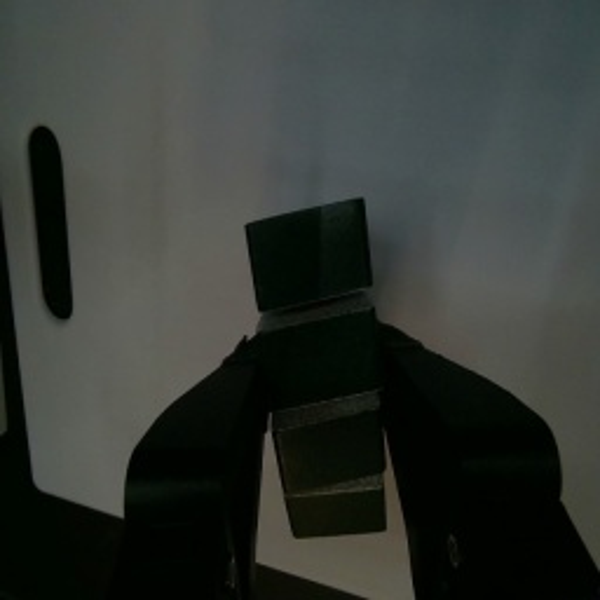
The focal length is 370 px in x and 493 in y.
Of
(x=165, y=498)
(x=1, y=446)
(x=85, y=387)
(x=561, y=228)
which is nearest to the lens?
(x=165, y=498)

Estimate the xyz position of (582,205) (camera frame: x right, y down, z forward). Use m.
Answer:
(0.102, -0.026, 0.133)

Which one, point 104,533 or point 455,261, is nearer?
point 455,261

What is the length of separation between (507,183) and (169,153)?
0.469ft

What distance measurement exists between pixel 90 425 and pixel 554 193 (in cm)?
24.6

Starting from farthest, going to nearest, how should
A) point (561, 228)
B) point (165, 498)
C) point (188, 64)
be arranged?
point (188, 64) → point (561, 228) → point (165, 498)

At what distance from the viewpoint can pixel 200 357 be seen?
18.5 centimetres

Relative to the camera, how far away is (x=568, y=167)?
0.432ft

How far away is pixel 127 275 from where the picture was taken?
18.6 cm

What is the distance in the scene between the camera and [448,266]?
5.84 inches

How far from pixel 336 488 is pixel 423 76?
0.377ft

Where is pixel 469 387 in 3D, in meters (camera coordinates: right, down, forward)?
(0.041, 0.016, 0.089)

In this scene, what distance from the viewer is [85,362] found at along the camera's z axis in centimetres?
20.4

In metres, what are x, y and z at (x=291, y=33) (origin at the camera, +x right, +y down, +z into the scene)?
(-0.004, -0.080, 0.146)

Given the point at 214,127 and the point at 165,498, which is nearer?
the point at 165,498

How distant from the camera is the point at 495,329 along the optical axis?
14.8 cm

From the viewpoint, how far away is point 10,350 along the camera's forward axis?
215 mm

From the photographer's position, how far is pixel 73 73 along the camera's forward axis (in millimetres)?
172

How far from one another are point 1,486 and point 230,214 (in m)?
0.217

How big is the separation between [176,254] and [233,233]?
3.1 cm

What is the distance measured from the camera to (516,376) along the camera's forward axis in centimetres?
15.0

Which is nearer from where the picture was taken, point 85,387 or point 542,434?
point 542,434

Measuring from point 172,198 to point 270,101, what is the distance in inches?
2.28
